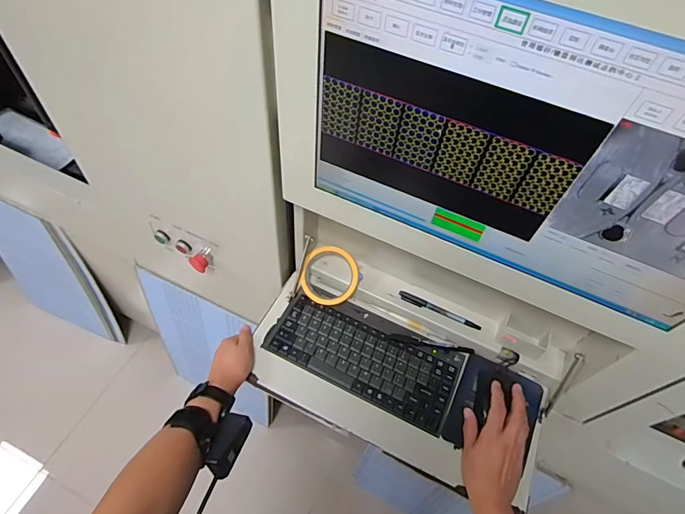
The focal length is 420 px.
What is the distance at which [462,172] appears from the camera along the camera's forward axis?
397 millimetres

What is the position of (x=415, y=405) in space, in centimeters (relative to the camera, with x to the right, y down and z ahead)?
(10.8, 22.0, 61.5)

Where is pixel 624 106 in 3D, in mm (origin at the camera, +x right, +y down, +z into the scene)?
(200, -107, 295)

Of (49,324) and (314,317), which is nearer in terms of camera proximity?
(314,317)

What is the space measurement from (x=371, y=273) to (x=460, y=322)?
6.53 inches

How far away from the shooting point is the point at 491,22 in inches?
11.50

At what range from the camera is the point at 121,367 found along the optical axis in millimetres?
1513

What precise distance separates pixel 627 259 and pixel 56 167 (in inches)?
51.36

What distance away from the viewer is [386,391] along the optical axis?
0.63 m

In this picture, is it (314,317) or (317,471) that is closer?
(314,317)

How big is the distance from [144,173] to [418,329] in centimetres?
86.8

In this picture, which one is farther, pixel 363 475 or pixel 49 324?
pixel 49 324

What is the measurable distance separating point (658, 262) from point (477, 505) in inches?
13.96

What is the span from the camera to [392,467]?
1.27 metres

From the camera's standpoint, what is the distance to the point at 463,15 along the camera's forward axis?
0.30 metres

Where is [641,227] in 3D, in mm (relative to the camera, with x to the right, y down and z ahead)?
(258, -26, 358)

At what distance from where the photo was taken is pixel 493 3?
284 millimetres

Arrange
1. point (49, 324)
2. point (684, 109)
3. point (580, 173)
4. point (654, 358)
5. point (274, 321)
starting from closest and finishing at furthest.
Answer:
point (684, 109) → point (580, 173) → point (654, 358) → point (274, 321) → point (49, 324)

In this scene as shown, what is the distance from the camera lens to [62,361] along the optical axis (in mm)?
1503

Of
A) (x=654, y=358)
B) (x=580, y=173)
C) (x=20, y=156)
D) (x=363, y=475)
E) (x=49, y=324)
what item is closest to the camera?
(x=580, y=173)

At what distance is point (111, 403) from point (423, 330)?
4.217 ft

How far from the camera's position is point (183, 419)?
0.50m

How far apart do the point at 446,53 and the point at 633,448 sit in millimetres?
736
